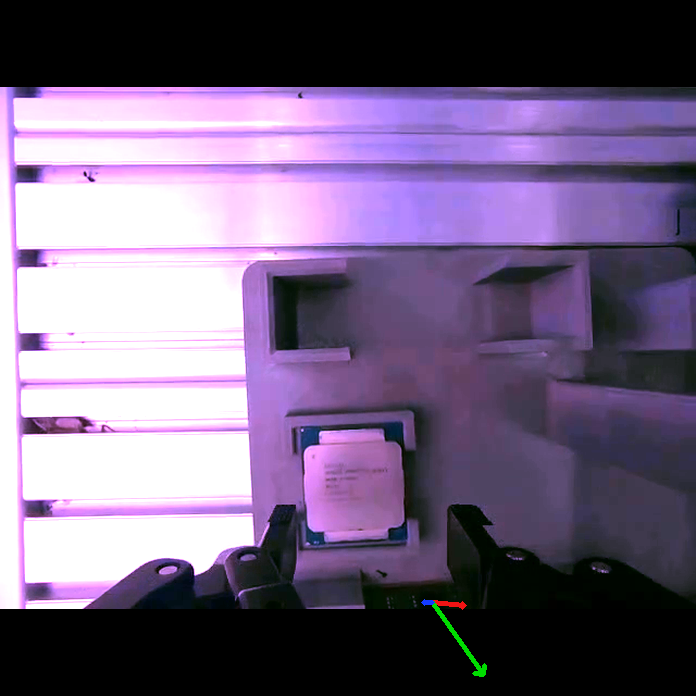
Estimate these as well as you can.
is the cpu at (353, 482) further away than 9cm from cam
Yes
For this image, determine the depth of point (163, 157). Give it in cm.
The camera is 20.4cm from point (163, 157).
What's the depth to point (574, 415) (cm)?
The camera is 18.5cm from point (574, 415).
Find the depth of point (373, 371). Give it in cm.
I'd say 20.1cm.
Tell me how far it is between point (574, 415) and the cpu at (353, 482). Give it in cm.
About 10.0cm.
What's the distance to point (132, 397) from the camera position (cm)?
20.5cm.
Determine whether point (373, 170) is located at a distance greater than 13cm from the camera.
Yes
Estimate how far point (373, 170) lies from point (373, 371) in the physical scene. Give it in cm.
Straight line: 9.7cm.
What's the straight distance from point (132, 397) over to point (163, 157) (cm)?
approx 11.6cm
